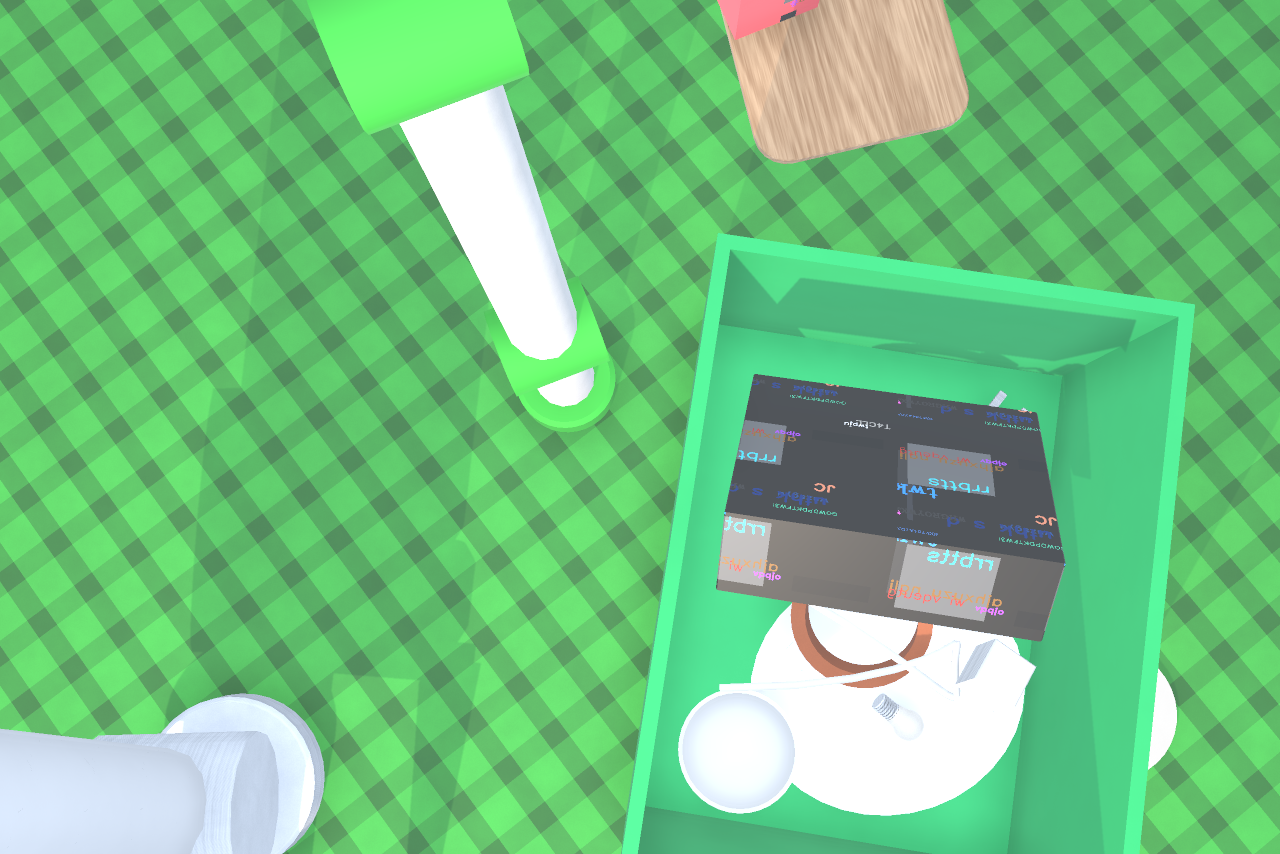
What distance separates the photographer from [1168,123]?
994mm

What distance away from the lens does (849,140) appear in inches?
35.45

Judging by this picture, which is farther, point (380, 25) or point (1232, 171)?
point (1232, 171)

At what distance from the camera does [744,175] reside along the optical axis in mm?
993

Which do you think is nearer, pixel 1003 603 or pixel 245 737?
pixel 1003 603

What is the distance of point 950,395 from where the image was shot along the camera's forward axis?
3.163 feet

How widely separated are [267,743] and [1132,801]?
0.561 meters

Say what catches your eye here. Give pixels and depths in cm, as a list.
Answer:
- bulb (899, 718): 86.5 cm
- block (995, 675): 76.5 cm

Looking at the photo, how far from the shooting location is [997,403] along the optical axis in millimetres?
950

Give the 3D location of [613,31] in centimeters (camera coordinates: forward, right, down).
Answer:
(101.1, -2.2, -33.1)

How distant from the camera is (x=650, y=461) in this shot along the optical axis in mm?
963

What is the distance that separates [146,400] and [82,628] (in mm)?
186

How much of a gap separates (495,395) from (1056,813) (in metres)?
0.516

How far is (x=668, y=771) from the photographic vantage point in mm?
929

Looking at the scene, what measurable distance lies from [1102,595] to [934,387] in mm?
228

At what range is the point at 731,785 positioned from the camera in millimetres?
870

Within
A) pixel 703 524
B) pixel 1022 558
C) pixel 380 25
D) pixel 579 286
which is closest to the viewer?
pixel 380 25

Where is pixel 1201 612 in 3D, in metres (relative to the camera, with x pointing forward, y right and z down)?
(0.942, 0.438, 0.145)
